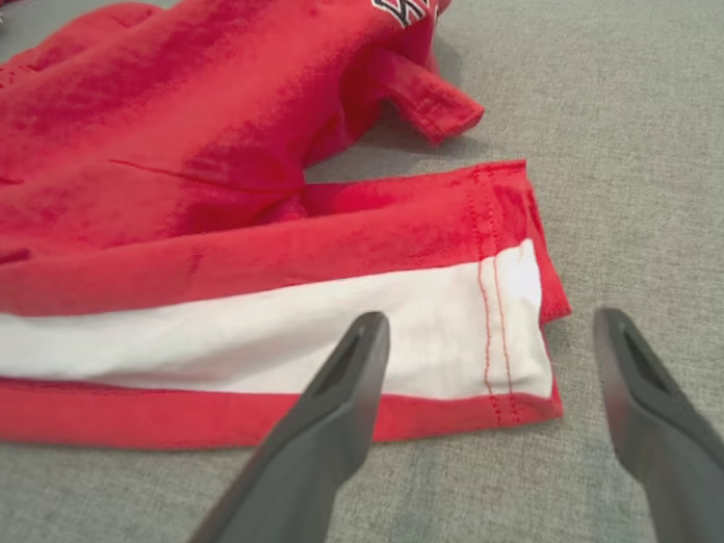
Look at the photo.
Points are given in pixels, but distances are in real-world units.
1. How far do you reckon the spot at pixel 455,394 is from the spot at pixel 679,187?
11 cm
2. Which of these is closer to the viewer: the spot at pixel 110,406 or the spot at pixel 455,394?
the spot at pixel 455,394
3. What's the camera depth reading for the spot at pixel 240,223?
17 cm
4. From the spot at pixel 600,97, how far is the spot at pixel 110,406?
21 cm
